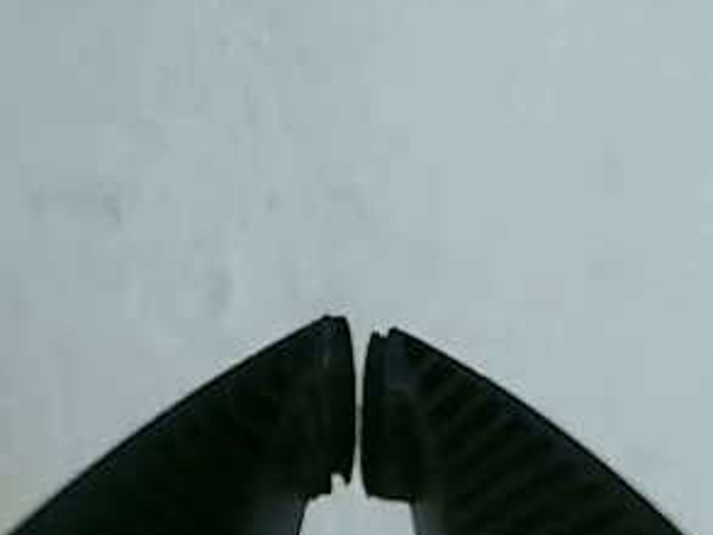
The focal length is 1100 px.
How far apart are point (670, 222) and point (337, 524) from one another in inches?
4.57

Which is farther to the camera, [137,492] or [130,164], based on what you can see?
[130,164]

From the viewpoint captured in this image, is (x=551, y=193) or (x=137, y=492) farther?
(x=551, y=193)

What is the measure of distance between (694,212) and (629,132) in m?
0.028

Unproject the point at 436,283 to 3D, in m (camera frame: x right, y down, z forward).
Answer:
(0.020, 0.004, 0.278)

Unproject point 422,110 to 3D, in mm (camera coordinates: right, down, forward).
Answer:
(17, -42, 291)

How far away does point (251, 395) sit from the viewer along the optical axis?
124 mm

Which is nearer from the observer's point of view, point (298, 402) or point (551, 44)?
point (298, 402)

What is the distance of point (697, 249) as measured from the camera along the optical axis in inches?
11.30

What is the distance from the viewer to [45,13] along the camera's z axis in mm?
288

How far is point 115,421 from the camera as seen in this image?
26.1 cm

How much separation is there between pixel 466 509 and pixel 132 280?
0.585 feet

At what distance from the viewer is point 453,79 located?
294 millimetres

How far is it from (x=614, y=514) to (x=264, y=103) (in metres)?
0.201

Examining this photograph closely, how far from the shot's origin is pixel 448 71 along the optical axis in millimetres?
295

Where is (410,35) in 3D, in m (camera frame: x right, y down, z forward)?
(0.015, -0.063, 0.297)

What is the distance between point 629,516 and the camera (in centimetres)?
10.2

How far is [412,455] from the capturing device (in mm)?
121

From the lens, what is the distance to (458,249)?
28.1 centimetres

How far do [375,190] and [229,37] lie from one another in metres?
0.057

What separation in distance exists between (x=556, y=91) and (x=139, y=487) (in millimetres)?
215
